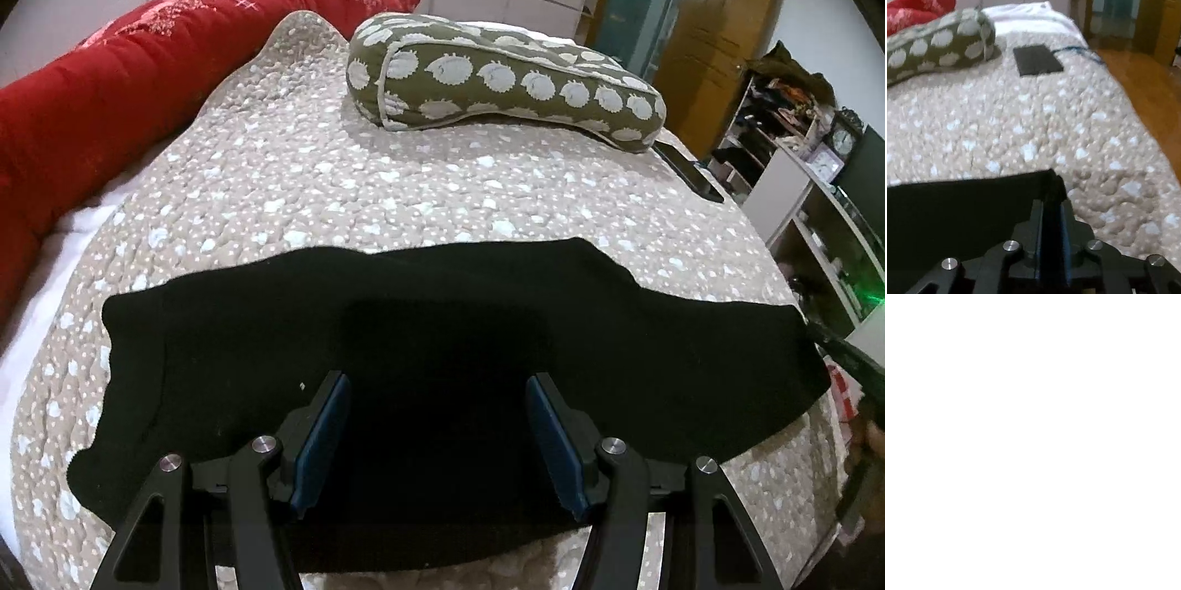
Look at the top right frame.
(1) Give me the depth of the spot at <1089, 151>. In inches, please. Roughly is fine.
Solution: 7 inches
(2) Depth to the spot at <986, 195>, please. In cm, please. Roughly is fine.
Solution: 15 centimeters
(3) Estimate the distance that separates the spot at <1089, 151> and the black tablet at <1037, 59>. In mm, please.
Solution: 244 millimeters
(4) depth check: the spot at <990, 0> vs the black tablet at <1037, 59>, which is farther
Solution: the spot at <990, 0>
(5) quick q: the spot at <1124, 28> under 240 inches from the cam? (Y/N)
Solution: Y
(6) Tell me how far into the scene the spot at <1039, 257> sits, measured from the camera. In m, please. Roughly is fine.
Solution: 0.07 meters
